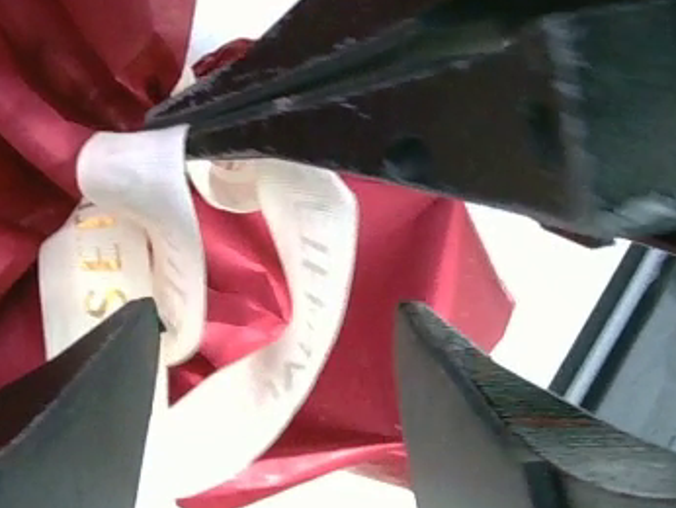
Kindly provide the distance between pixel (362, 311) and the ribbon at (124, 237). [centimeters]
Approx. 9.7 cm

How far does pixel (311, 321) lie from the point of view of this shot? [centimeters]
Approx. 18.6 cm

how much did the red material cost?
The photo doesn't show a price, so I can't tell what it cost.

Give me the depth of the ribbon at (124, 237). [centimeters]
Approx. 17.7 cm

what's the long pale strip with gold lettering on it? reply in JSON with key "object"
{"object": "ribbon"}

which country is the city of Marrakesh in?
Marrakesh is in Morocco.

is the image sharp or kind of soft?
It's fairly soft and grainy, with blurred edges and some blown-out white areas.

